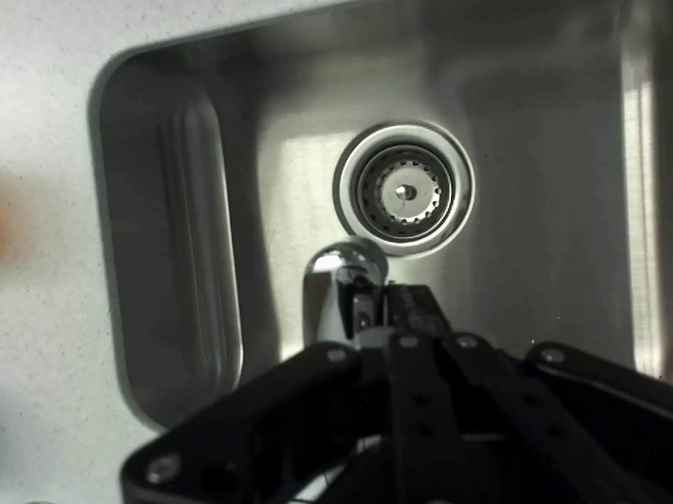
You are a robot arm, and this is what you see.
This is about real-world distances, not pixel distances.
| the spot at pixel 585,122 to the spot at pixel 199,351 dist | 37.1 cm |
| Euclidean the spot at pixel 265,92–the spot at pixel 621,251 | 31.7 cm |
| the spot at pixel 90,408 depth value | 37.4 cm |
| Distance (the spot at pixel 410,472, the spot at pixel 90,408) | 36.4 cm |
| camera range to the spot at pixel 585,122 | 40.1 cm |
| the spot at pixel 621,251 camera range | 39.9 cm |
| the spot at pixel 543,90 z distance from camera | 40.7 cm |
